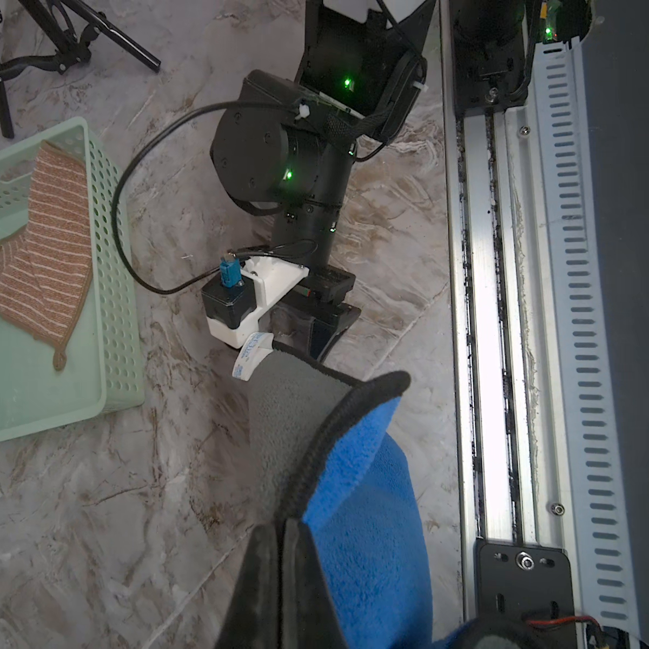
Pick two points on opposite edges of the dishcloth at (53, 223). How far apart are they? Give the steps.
Physical span ≈ 22.0 cm
Endpoints: (21, 328), (74, 157)
Span in the image = sqrt((74 - 21)^2 + (328 - 157)^2) = 179 px
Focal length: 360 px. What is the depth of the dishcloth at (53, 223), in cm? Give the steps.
Depth = focal length * physical span / span in the image = 360 * 22.0 / 179 = 44.2 cm
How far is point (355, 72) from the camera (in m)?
0.247
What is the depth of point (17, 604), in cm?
41.7
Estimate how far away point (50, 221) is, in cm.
46.3
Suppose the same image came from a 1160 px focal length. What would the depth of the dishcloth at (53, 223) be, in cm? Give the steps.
Depth = focal length * physical span / span in the image = 1160 * 22.0 / 179 = 142.6 cm
